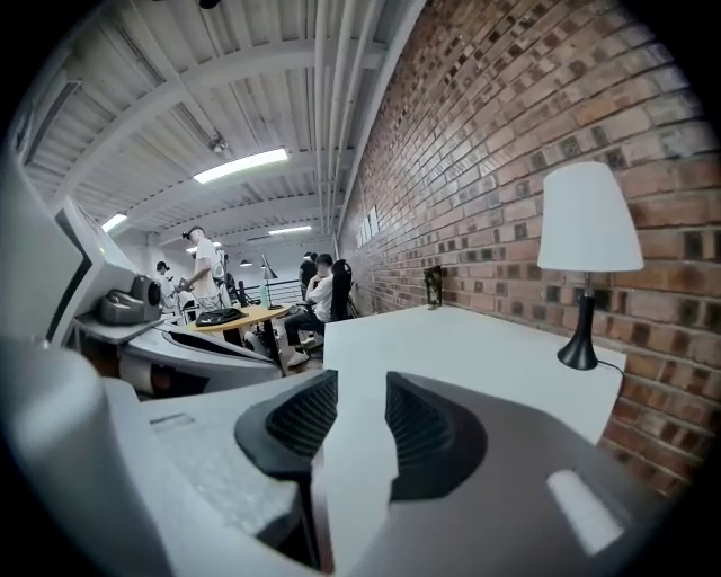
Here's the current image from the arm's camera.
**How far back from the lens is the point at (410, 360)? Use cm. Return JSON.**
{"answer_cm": 39.0}

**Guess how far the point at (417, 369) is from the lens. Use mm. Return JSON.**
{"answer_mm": 348}

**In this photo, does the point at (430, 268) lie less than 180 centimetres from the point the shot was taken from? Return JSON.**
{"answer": true}

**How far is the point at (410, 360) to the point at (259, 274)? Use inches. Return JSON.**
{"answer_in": 195.2}

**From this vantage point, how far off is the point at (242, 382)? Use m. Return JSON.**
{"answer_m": 0.086}

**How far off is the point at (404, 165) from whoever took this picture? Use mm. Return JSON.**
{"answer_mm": 964}

